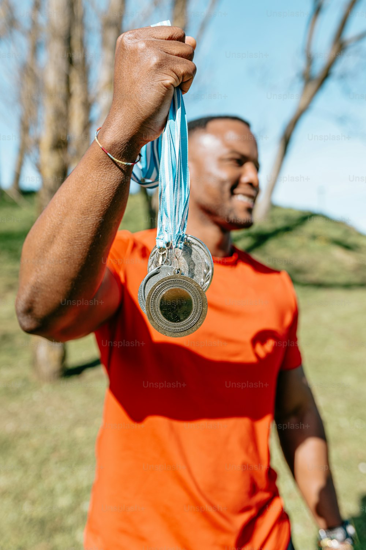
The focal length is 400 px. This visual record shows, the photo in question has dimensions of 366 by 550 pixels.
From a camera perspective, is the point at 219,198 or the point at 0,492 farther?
the point at 0,492

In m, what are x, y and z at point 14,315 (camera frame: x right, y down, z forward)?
(-4.47, 1.07, 10.52)

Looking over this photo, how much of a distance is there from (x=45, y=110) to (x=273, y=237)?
1105 centimetres

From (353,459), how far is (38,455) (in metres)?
4.14

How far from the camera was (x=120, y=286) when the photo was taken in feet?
5.65

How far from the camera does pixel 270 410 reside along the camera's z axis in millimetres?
1985

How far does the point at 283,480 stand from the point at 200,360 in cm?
396

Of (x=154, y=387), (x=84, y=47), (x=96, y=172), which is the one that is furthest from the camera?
(x=84, y=47)

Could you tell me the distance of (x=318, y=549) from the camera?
3977 mm

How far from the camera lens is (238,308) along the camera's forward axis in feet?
6.40

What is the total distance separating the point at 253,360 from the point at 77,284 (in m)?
1.01

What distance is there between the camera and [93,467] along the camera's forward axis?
4.91 m

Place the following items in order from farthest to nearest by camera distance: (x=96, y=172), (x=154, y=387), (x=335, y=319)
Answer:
1. (x=335, y=319)
2. (x=154, y=387)
3. (x=96, y=172)

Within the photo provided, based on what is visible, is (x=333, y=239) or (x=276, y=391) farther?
(x=333, y=239)

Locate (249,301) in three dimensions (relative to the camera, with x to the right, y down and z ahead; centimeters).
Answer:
(34, 14, 200)

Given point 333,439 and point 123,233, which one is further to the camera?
point 333,439

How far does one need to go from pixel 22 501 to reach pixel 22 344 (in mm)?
4843

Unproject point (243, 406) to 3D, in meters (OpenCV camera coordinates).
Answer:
(0.28, 0.61, 1.85)

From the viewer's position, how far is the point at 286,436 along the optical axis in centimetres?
225

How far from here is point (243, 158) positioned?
7.04 ft

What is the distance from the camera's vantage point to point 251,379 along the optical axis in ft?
6.13

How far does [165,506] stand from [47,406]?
16.3 ft

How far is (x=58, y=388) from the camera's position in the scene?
667cm
